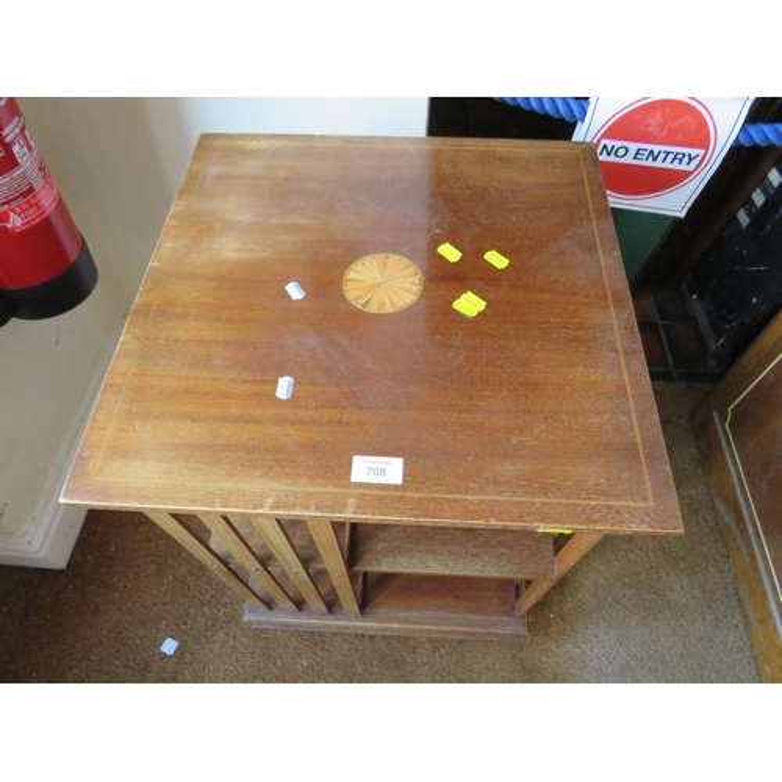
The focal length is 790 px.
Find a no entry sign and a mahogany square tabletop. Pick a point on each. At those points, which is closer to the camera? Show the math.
No entry sign: at (660, 147), depth ≈ 95.8 cm
Mahogany square tabletop: at (382, 346), depth ≈ 77.2 cm
Compare the depths: 77.2 < 95.8
Closer to the camera: mahogany square tabletop
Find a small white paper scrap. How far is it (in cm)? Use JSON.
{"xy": [377, 469], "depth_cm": 70.7}
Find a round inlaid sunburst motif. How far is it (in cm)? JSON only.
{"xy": [382, 283], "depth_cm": 80.5}
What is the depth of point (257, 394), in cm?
74.3
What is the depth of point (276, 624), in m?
1.073
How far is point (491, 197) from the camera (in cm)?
86.6
